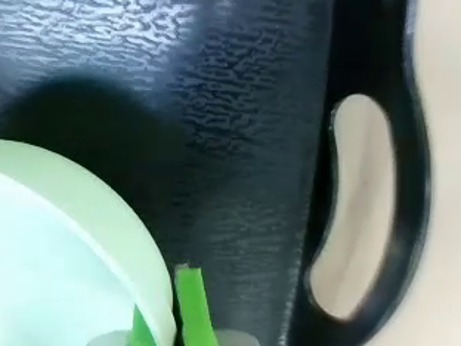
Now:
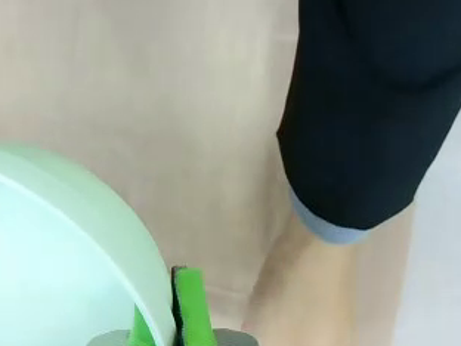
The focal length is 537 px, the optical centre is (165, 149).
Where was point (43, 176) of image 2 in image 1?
moved
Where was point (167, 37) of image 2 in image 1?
out of view
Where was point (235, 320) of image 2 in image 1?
out of view
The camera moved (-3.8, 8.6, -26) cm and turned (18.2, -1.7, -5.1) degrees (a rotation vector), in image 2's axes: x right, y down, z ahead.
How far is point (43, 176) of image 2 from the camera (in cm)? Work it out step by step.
Match in image 1: it moved, so can't triangulate
Estimated depth ≈ 12.1 cm
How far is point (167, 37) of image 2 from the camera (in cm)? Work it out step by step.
Match in image 1: out of view, so can't triangulate
Estimated depth ≈ 43.6 cm
